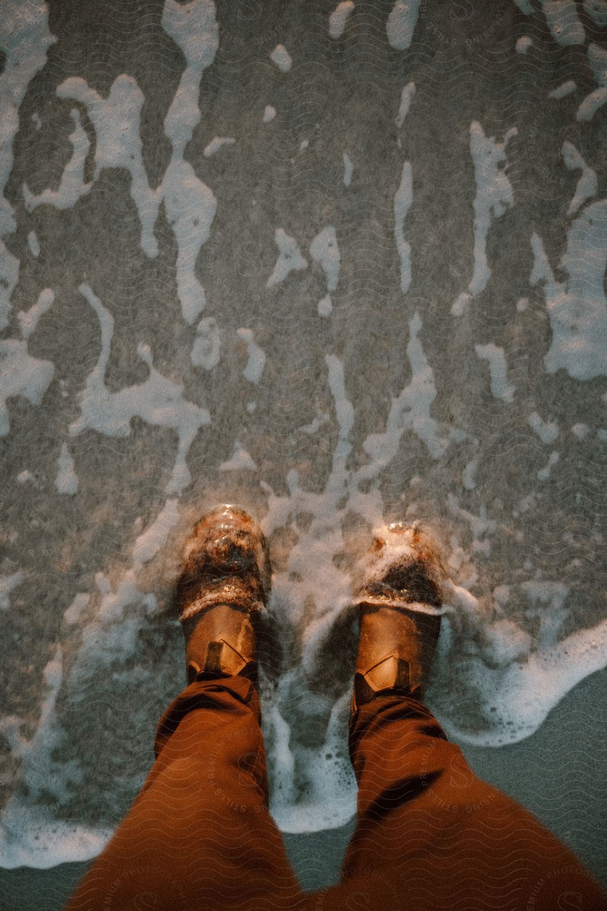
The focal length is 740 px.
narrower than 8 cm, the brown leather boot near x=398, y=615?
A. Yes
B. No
B.

